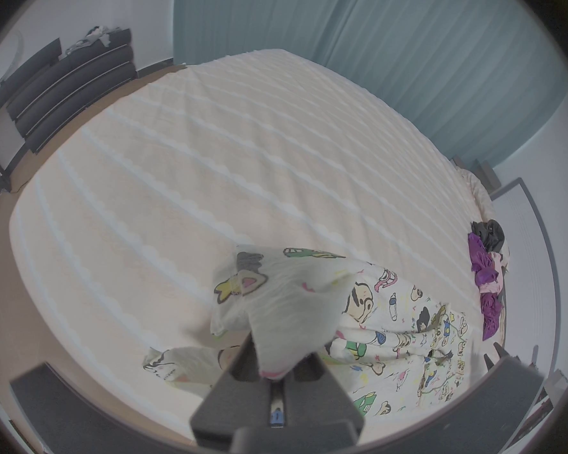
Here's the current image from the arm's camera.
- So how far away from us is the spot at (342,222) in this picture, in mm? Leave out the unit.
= 261
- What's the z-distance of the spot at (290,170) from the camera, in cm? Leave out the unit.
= 27.2
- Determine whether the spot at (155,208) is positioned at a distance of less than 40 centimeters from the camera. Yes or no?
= yes
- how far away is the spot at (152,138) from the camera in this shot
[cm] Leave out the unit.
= 22.1
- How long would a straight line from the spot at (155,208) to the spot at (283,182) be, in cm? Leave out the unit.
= 18.8
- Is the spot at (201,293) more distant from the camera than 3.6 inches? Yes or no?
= yes
